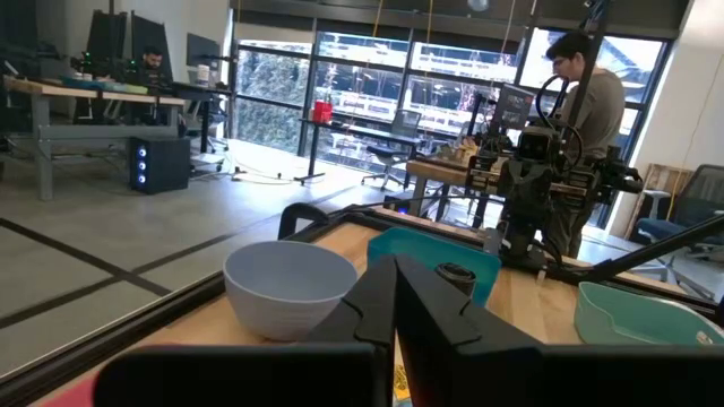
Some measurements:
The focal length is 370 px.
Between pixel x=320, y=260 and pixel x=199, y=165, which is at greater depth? pixel x=199, y=165
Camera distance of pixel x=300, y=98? 199.0in
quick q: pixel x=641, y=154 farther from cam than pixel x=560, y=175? yes
